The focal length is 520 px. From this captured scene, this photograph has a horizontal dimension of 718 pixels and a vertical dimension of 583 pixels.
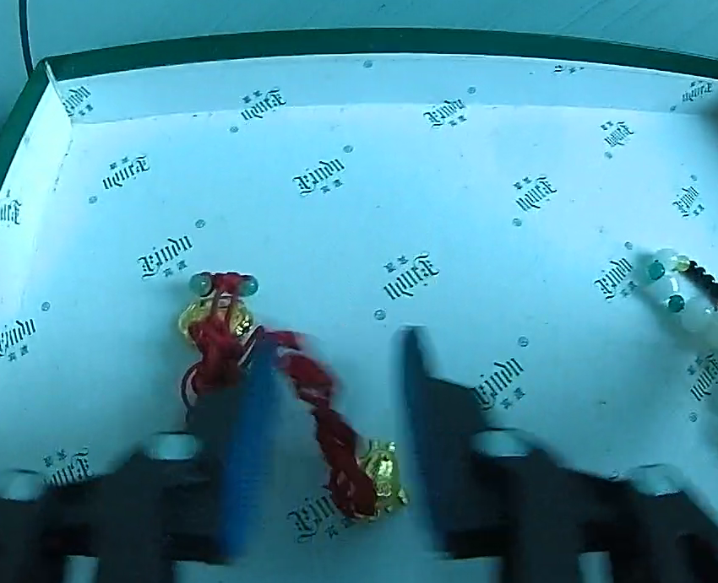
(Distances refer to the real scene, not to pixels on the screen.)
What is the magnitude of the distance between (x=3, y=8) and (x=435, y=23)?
201 millimetres

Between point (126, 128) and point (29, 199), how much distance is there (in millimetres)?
49

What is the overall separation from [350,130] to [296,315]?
7.6 centimetres

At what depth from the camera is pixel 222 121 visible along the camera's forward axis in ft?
0.600

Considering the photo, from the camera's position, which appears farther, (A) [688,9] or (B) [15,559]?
(A) [688,9]

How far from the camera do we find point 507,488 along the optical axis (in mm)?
72

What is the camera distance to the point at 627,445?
0.443ft

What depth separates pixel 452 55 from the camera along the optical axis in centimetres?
17.3

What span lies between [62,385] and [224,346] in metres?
0.054

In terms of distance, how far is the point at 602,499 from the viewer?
6.9 centimetres

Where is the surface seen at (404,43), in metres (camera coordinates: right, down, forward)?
(0.017, -0.088, 0.169)

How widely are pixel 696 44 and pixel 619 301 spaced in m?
0.220

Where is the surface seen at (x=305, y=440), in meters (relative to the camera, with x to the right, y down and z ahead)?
(-0.014, 0.040, 0.133)

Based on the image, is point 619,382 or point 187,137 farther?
point 187,137

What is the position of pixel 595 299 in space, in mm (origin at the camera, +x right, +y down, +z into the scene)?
(77, 5, 157)

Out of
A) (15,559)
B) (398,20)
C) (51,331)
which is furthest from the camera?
(398,20)

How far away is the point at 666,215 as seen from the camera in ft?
0.574

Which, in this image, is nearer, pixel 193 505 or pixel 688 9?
pixel 193 505

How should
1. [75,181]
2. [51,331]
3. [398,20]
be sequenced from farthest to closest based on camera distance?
1. [398,20]
2. [75,181]
3. [51,331]

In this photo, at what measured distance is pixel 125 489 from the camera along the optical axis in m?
0.064

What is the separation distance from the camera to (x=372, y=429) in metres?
0.136

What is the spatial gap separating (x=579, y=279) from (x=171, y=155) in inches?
5.85

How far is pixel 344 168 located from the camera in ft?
0.577
